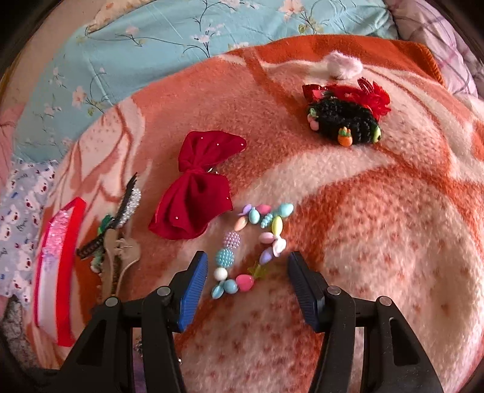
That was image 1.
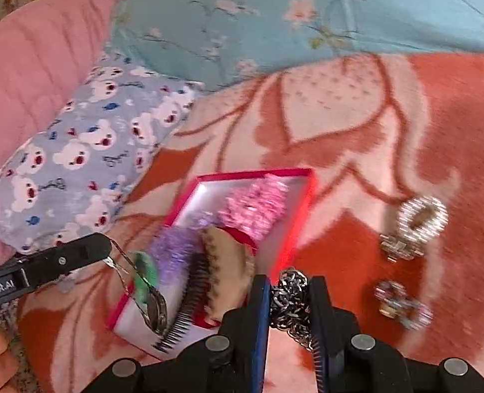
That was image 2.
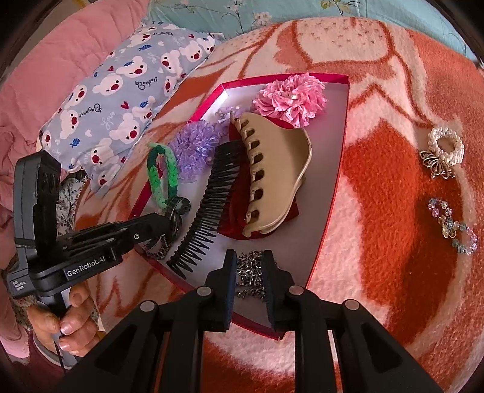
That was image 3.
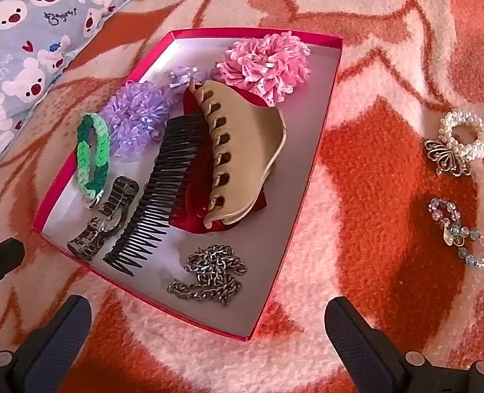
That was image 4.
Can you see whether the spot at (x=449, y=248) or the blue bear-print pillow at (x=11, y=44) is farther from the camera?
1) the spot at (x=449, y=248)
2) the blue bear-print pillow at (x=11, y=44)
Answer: 2) the blue bear-print pillow at (x=11, y=44)
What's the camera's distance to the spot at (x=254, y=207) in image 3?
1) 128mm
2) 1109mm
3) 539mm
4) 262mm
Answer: 1) 128mm
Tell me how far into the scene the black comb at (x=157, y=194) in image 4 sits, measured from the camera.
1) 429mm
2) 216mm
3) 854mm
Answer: 2) 216mm
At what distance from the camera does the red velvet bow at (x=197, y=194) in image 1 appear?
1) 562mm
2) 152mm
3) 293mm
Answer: 2) 152mm
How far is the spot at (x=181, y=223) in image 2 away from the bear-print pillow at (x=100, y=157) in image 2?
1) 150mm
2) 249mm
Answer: 2) 249mm
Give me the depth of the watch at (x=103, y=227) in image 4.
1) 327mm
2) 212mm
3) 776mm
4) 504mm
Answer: 2) 212mm
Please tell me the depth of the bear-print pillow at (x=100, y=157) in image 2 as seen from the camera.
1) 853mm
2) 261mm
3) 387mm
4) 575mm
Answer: 4) 575mm
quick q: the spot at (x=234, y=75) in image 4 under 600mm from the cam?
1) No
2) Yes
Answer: 2) Yes
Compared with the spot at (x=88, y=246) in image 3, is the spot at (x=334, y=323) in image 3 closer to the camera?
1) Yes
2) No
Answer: 1) Yes
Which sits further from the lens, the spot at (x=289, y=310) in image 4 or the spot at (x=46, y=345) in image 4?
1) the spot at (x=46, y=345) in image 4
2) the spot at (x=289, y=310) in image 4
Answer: 2) the spot at (x=289, y=310) in image 4
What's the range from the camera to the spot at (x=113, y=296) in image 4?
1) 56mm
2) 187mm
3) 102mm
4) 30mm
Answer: 2) 187mm
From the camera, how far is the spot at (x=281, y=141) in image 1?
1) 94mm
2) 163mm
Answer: 2) 163mm
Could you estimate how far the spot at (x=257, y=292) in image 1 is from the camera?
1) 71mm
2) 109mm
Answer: 2) 109mm
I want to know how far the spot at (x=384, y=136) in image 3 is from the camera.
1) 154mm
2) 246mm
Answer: 1) 154mm
